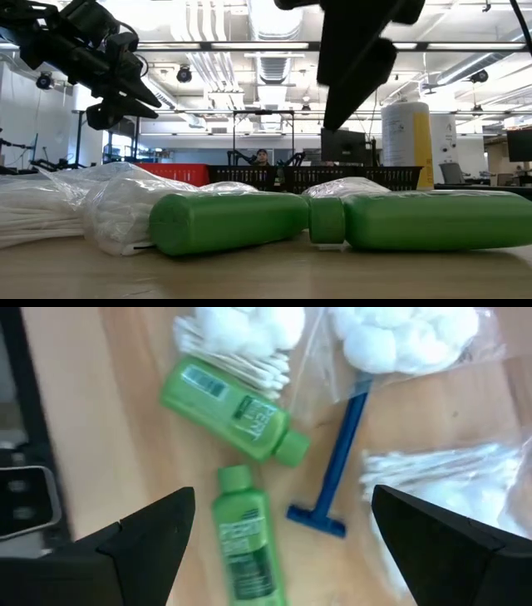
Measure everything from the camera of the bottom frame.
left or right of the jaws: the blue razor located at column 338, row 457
Pretty sure it's right.
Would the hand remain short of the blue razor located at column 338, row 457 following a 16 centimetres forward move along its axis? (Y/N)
N
